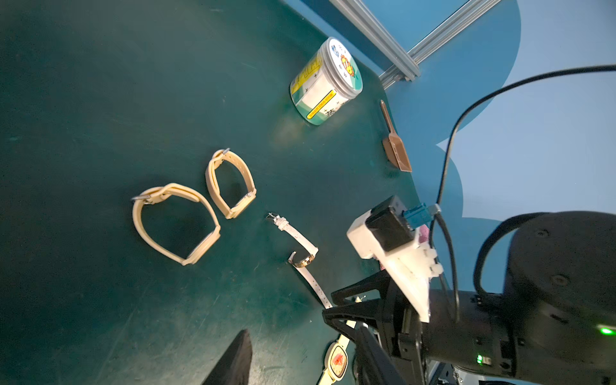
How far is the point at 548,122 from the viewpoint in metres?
0.474

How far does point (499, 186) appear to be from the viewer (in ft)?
1.769

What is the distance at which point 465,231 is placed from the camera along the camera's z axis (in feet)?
1.956

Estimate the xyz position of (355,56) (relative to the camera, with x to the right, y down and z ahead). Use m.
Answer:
(0.146, -0.404, 0.606)

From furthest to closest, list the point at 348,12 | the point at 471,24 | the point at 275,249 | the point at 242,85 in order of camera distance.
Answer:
the point at 471,24, the point at 348,12, the point at 242,85, the point at 275,249

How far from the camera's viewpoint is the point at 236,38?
30.3cm

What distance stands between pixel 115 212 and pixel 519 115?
0.762 metres

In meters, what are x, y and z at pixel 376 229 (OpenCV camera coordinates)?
(0.051, 0.014, 0.152)

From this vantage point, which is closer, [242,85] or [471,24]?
[242,85]

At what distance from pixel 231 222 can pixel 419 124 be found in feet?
2.145

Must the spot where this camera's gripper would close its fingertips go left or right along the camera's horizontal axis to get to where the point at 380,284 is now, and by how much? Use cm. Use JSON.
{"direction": "right", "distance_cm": 7.8}

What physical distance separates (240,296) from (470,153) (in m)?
0.660

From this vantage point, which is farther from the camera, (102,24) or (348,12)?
(348,12)

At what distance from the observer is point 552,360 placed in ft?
0.448

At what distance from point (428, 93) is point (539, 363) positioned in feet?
2.200

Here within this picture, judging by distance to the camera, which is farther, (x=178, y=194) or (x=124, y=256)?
(x=178, y=194)

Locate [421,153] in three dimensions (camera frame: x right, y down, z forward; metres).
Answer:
(0.359, -0.158, 0.655)

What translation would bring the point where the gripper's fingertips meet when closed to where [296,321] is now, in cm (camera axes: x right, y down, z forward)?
(-0.9, 6.9, 15.0)

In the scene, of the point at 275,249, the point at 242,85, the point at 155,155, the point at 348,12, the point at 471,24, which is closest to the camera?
the point at 155,155

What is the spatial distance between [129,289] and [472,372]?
0.887 ft

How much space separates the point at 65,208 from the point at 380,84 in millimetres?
740

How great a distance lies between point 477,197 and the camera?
0.570 metres

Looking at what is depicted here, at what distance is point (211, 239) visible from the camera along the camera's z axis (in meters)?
0.176

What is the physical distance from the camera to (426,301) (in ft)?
0.531

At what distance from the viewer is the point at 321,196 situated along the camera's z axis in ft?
1.099

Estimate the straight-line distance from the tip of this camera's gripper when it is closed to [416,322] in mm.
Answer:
130

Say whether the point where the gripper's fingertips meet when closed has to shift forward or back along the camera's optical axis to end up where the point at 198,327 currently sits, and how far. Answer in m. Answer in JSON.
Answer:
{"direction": "forward", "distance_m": 0.086}
